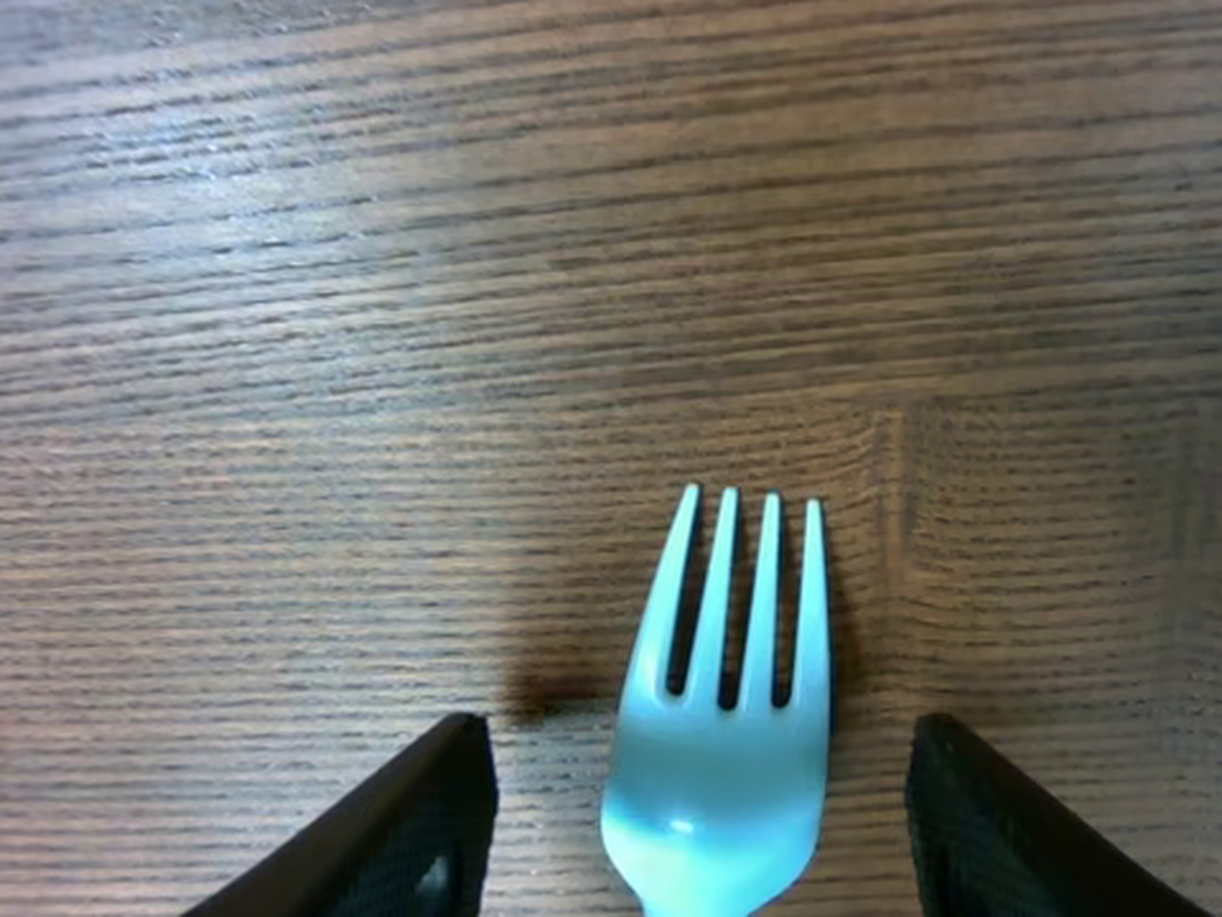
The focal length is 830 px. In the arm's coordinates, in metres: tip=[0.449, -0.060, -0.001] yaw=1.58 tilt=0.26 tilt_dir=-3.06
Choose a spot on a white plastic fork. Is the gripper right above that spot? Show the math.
White plastic fork: at (716, 785)
Spot straight below the gripper: (700, 753)
Error right in the picture ≈ 0.002 m
Error up in the picture ≈ -0.003 m
Picture right, in the arm's axes = (cos(yaw), sin(yaw)) = (cos(1.58), sin(1.58)) = (-0.009, 1.000)
Picture up, in the arm's axes = (-sin(yaw), cos(yaw)) = (-1.000, -0.009)
Move = error right × picture right + error up × picture up = 0.002 × (-0.009, 1.000) + (-0.003) × (-1.000, -0.009) = (0.003, 0.002) m
Goal = tip + move = (0.449, -0.060) + (0.003, 0.002) = (0.452, -0.058) m
Distance to move = √(0.003² + 0.002²) = 0.004 m
Lined up (within 0.02 m)? 0.004 < 0.02, so yes
